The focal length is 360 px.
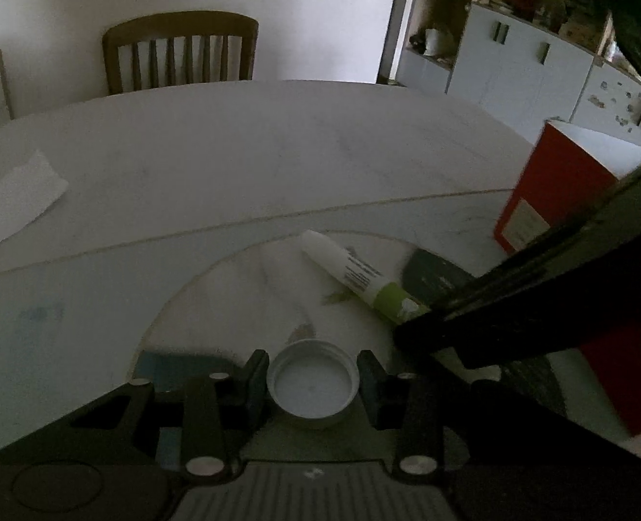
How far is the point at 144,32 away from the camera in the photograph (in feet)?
2.516

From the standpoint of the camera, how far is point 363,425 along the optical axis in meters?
0.154

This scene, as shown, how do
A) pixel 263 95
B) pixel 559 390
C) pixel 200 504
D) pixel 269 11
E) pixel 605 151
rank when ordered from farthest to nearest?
1. pixel 269 11
2. pixel 263 95
3. pixel 605 151
4. pixel 559 390
5. pixel 200 504

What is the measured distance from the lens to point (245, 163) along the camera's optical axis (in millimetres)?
290

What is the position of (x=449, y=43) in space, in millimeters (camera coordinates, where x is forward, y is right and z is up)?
(2286, 981, 1647)

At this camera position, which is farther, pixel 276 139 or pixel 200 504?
pixel 276 139

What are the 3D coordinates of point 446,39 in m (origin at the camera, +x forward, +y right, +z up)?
(2.283, 0.957, 1.679)

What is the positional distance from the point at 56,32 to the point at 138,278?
1.010 meters

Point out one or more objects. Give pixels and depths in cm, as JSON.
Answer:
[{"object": "tabletop", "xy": [268, 152], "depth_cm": 30.9}, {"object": "white cap", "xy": [312, 389], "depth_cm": 13.8}]

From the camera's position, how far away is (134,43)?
2.542 feet

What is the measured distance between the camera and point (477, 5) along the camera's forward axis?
1792mm

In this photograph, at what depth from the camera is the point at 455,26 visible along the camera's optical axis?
2165 millimetres

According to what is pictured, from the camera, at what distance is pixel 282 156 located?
307 mm

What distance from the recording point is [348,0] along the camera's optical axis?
3.150ft

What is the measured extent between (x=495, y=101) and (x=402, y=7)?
1151 mm

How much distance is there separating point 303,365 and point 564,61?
2.153m

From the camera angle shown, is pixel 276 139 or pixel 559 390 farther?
pixel 276 139

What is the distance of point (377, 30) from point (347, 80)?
21.7cm
